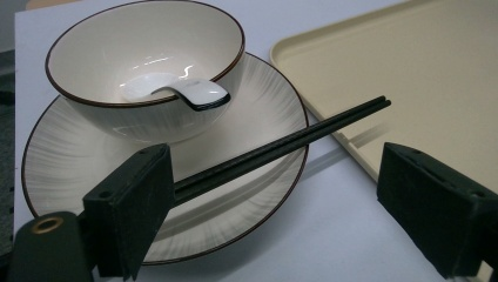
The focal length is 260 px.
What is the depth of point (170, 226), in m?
0.155
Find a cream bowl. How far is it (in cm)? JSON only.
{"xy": [147, 44], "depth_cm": 19.6}
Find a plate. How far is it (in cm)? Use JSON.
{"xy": [73, 154], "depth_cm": 17.7}
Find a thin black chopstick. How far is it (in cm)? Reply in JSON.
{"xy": [246, 163], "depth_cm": 14.4}
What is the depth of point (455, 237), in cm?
6.4
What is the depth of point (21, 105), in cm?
22.2
